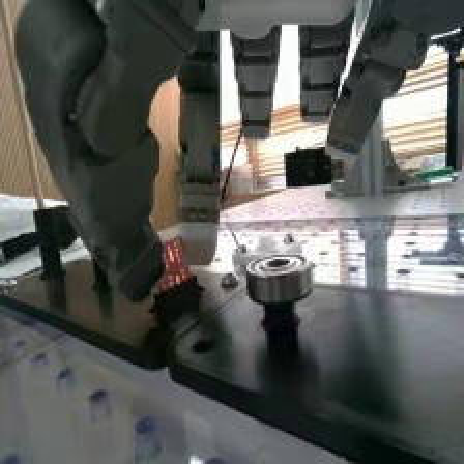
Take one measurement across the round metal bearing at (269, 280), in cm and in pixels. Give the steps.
True span ≈ 2.2 cm
Edge pixels: (247, 280), (311, 280)
Apparent span = 311 - 247 = 64 px
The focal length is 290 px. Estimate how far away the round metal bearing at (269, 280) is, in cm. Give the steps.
Depth = focal length * true span / apparent span = 290 * 2.2 / 64 = 10.0 cm
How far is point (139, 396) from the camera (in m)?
0.091
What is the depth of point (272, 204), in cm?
52.5
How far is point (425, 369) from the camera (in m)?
0.072
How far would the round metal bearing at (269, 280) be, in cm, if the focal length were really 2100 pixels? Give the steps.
Depth = focal length * true span / apparent span = 2100 * 2.2 / 64 = 72.2 cm
